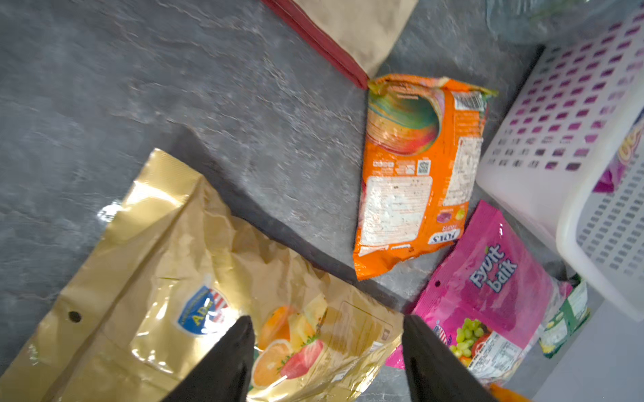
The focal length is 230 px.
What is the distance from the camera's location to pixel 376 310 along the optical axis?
0.229 metres

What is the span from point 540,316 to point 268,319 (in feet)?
1.217

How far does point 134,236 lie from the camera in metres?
0.138

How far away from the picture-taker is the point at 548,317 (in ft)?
1.054

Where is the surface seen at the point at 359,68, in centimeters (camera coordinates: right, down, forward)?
(2.7, -9.0, 16.5)

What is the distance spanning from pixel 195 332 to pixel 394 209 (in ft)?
0.550

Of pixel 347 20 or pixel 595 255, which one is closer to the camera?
pixel 347 20

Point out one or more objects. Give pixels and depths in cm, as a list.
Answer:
- large gold bag [173,279]: 14.0 cm

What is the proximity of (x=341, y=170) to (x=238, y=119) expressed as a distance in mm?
89

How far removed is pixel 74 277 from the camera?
13.8 centimetres

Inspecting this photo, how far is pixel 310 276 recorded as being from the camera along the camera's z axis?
18.8 centimetres

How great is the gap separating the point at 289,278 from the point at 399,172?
11.8 cm

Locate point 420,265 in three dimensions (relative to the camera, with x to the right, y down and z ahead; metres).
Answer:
(0.116, 0.071, 0.269)

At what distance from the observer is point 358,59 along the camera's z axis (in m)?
0.163

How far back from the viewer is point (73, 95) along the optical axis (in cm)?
12.6

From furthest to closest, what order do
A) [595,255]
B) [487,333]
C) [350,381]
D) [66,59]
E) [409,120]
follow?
[595,255] > [487,333] > [350,381] > [409,120] > [66,59]

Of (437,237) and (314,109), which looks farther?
(437,237)

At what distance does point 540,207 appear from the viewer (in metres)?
0.178
